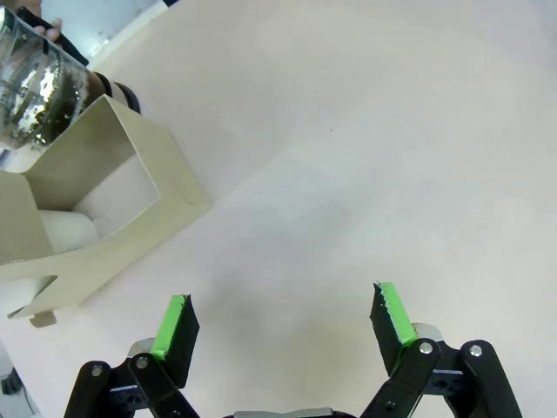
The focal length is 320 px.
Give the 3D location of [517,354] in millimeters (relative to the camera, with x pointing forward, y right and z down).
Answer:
(207, 218, 128)

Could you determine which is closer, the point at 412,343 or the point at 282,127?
the point at 412,343

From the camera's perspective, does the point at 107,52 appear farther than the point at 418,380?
Yes

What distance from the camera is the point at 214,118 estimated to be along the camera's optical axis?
25.7 cm

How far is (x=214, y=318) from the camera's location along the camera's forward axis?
0.801 ft

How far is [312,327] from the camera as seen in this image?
23.4cm

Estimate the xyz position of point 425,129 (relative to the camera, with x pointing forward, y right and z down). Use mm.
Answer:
(233, 120, -69)

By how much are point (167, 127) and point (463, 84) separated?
26.8 centimetres

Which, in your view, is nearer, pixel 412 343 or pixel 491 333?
pixel 412 343

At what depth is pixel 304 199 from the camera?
0.794 feet

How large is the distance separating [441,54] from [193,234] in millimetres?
272

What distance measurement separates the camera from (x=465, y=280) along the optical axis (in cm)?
22.1

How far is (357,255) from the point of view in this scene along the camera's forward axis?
23.4 centimetres

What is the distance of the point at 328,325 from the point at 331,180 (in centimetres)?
11.2

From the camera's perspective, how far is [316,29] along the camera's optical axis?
25.2cm

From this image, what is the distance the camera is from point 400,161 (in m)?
0.234

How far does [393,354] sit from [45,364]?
37.3 cm
